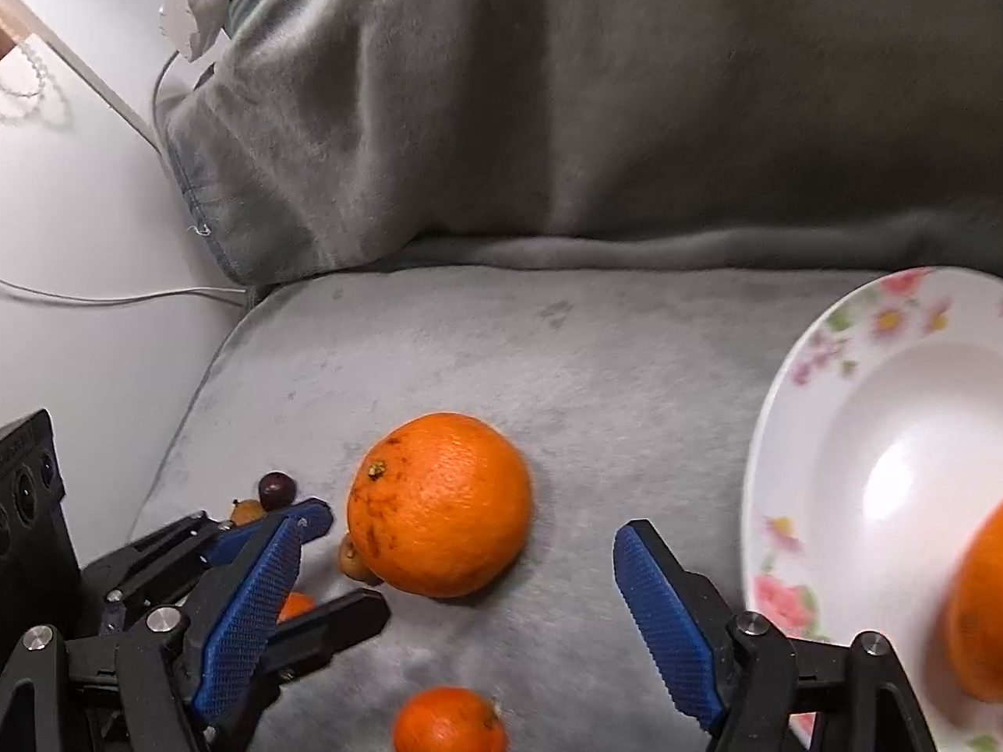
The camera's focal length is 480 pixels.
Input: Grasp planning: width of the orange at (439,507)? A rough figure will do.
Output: 7 centimetres.
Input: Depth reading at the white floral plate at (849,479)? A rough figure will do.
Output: 12 centimetres.
